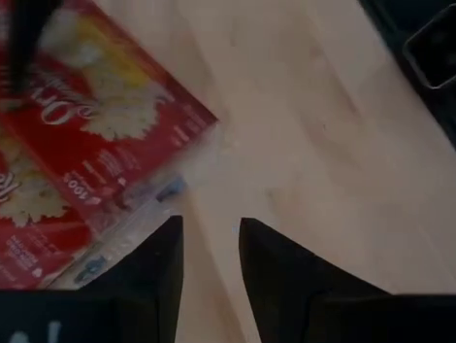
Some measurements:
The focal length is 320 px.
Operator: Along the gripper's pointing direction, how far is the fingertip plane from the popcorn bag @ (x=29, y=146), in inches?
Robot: 2.4
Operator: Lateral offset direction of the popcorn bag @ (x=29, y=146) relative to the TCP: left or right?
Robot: left
